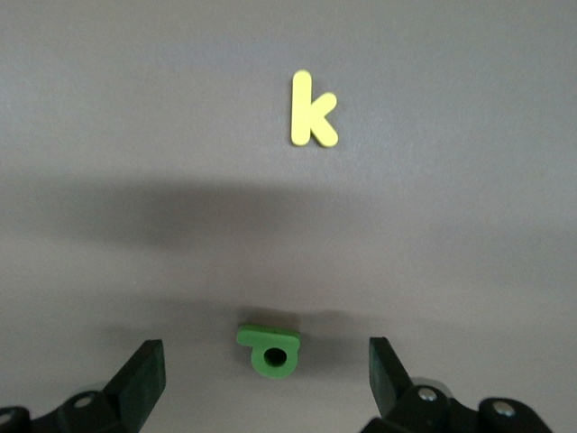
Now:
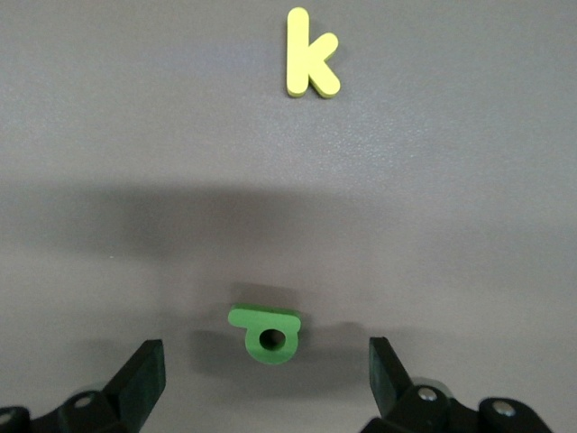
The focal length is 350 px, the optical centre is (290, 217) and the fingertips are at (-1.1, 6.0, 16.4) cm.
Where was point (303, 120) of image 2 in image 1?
[305, 164]
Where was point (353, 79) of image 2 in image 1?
[350, 130]
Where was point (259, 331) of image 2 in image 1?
[263, 349]
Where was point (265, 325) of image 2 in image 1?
[269, 344]
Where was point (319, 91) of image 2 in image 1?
[320, 142]
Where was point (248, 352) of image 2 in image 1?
[253, 367]
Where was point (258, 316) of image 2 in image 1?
[262, 336]
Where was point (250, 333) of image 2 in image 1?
[255, 351]
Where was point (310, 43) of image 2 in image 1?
[312, 102]
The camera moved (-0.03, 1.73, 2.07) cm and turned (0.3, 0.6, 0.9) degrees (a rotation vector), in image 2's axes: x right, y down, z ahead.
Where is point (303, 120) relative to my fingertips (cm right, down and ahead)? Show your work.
In image 1: (305, 164)
Lens distortion: small
Corrected for the turn = (305, 164) rotated by (-0.3, -0.6, -0.9) degrees = (301, 166)
Parallax in y = 166 - 120 = 46 px
Pixels from centre = 166 - 217 = -51 px
Depth = (focal length · move down - pixels from centre · move ahead) / parallax = (350 · 1.73 - (-51) · 2.07) / 46 = (605.5 - (-105.57)) / 46 = 711.07 / 46 = 15.5 cm
Right of the camera = (x - centre x) · depth / focal length = (303 - 290) · 15.5 / 350 = 0.6 cm
Down from the camera = (y - centre y) · depth / focal length = (120 - 217) · 15.5 / 350 = -4.3 cm
From the fingertips = (right, down, depth) - fingertips = (0.6, -4.3, 15.5) - (-1.1, 6.0, 16.4) = (1.7, -10.3, -0.9) cm
Between the fingers? no
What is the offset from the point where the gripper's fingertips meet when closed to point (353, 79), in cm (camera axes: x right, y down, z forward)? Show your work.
In image 1: (350, 130)
Lens distortion: small
Corrected for the turn = (350, 130) rotated by (-0.3, -0.6, -0.9) degrees = (345, 131)
Parallax in y = 131 - 79 = 52 px
Pixels from centre = 131 - 217 = -86 px
Depth = (focal length · move down - pixels from centre · move ahead) / parallax = (350 · 1.73 - (-86) · 2.07) / 52 = (605.5 - (-178.02)) / 52 = 783.52 / 52 = 15.1 cm
Right of the camera = (x - centre x) · depth / focal length = (353 - 290) · 15.1 / 350 = 2.7 cm
Down from the camera = (y - centre y) · depth / focal length = (79 - 217) · 15.1 / 350 = -6.0 cm
From the fingertips = (right, down, depth) - fingertips = (2.7, -6.0, 15.1) - (-1.1, 6.0, 16.4) = (3.8, -12.0, -1.3) cm
Between the fingers? no
